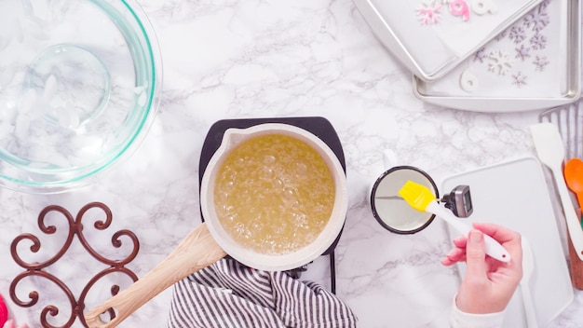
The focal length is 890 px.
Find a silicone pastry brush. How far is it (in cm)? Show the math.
Pixel: (432, 207)
Edges: (402, 186), (509, 259)
Size in the image = √((509 - 402)² + (259 - 186)²) = 130 px
Actual size ≈ 15.5 cm
Distance from the camera = focal length · actual size / size in the image = 890 · 15.5 / 130 = 106.1 cm
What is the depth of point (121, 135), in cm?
112.0
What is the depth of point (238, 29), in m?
1.156
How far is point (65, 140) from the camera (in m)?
1.119
